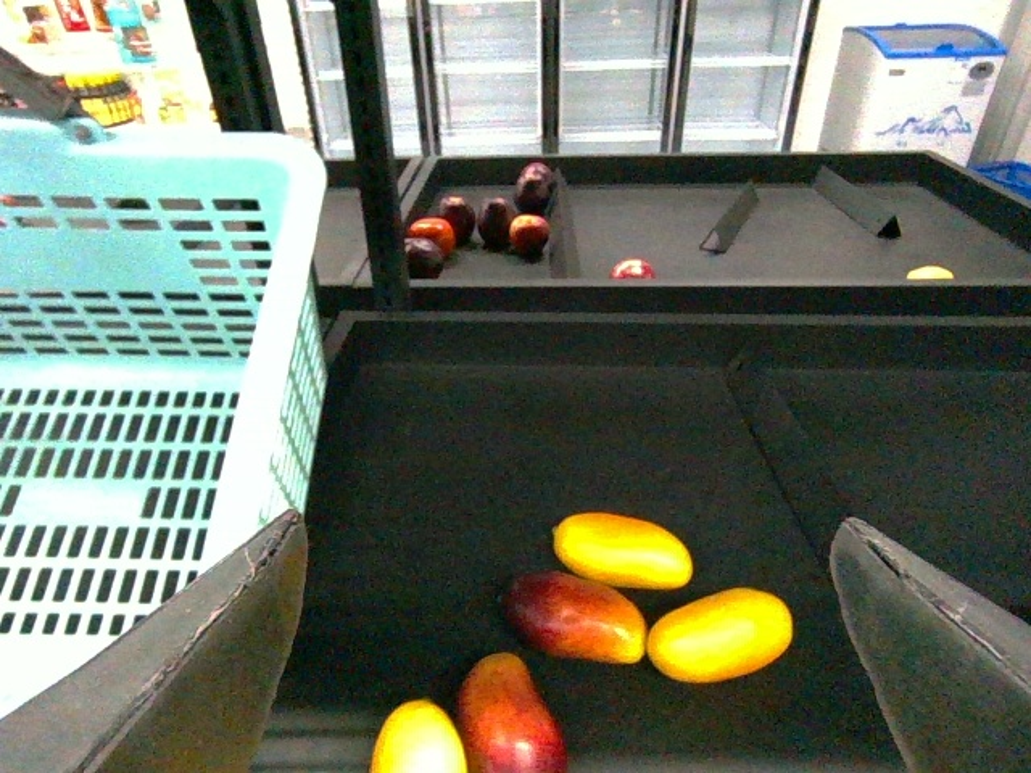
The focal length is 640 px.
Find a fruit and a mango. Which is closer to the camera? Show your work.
Fruit: pixel (728, 635), depth: about 49.3 cm
Mango: pixel (621, 551), depth: about 56.9 cm
Compare the depths: 49.3 < 56.9
Answer: fruit
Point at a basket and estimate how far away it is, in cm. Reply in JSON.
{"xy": [163, 377], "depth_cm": 47.9}
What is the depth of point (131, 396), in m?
0.472
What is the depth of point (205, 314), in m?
0.444
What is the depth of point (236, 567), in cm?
8.2
